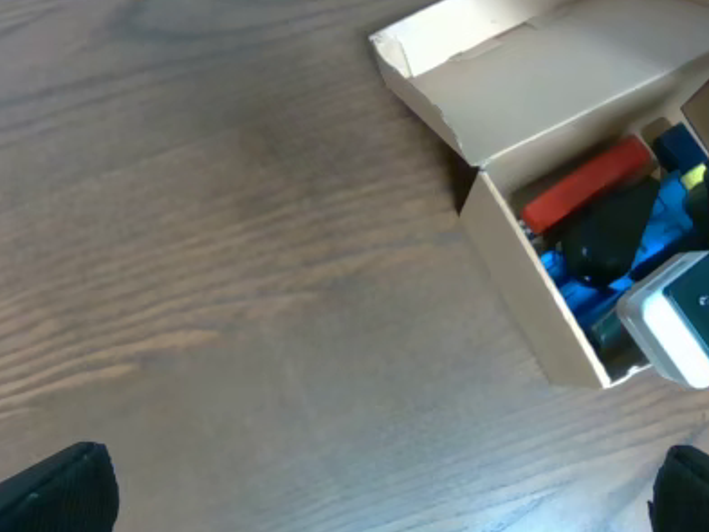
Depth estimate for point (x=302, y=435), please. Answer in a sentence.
From the lens, point (x=302, y=435) is about 395 millimetres away.
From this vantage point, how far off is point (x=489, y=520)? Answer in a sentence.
The range from the camera to point (x=489, y=520) is 378 millimetres.
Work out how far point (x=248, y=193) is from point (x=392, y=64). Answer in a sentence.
A string stretched from point (x=248, y=193) to point (x=392, y=64) would measure 137 millimetres.
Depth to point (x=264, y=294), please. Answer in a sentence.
The distance between the camera and point (x=264, y=294) comes out to 414 millimetres.
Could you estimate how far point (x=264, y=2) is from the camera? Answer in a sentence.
From the look of it, point (x=264, y=2) is 458 millimetres from the camera.
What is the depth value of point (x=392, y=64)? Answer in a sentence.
The distance between the lens and point (x=392, y=64) is 406 millimetres.
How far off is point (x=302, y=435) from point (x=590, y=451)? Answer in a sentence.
As the crow flies, point (x=590, y=451) to point (x=302, y=435) is 193 millimetres.
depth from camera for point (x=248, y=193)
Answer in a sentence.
The depth of point (x=248, y=193) is 429 millimetres.
